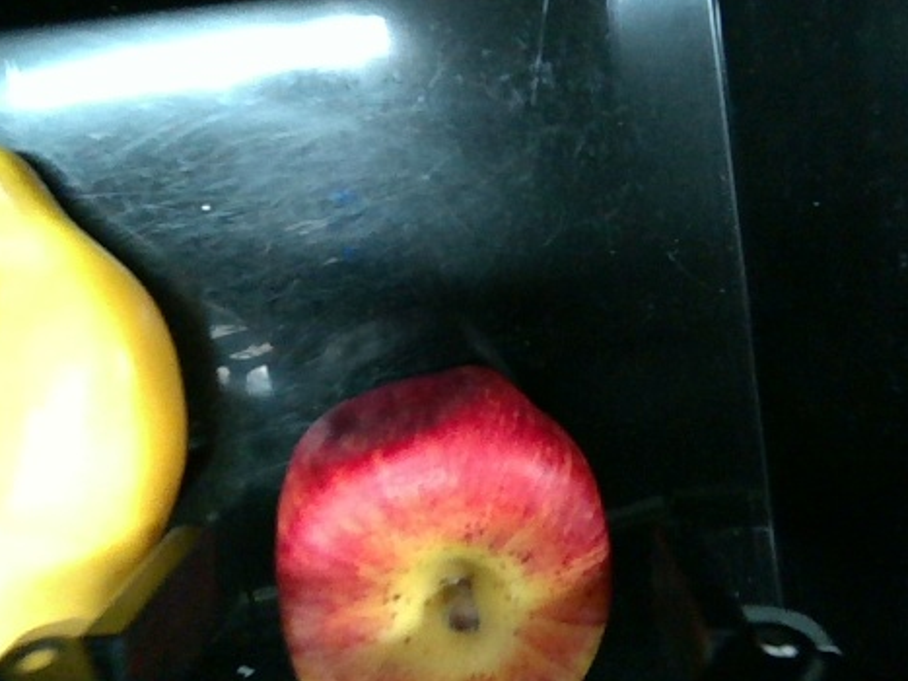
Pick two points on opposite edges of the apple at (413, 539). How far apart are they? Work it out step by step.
Actual size ≈ 6.0 cm
Edge pixels: (277, 539), (609, 539)
Size in the image = 609 − 277 = 332 px
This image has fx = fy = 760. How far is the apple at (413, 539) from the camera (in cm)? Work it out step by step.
Distance from the camera = focal length × actual size / size in the image = 760 × 6.0 / 332 = 13.7 cm
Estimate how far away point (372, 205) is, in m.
0.18
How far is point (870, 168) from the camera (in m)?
0.15
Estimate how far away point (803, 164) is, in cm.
16.9
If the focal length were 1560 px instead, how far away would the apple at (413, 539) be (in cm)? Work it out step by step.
Distance from the camera = focal length × actual size / size in the image = 1560 × 6.0 / 332 = 28.2 cm
